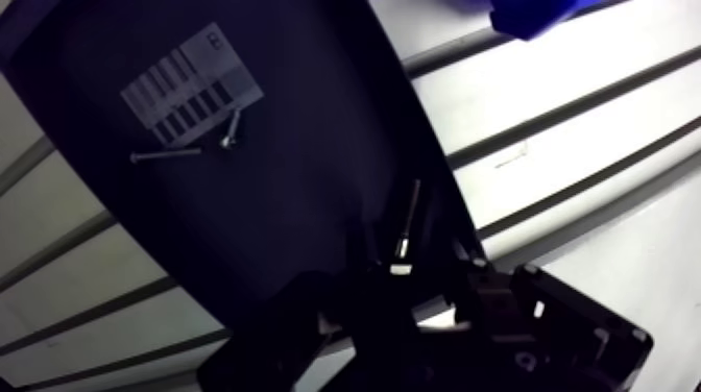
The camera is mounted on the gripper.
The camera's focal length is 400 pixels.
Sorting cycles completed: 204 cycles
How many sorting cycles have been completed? 204 cycles
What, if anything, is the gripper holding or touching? A slim metallic rod-like item, apparently
the dark tray @ 283,198 vs the pale label card @ 193,82, which is further away the dark tray
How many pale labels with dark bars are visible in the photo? There is one pale label with dark bars.
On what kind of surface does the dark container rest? A pale slatted surface
